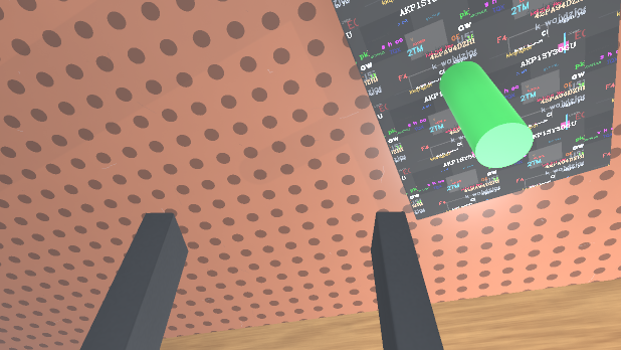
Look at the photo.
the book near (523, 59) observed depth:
10 in
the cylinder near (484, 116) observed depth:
8 in
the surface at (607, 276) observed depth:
18 in
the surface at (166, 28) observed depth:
11 in
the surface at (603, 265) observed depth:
17 in
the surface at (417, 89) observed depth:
11 in
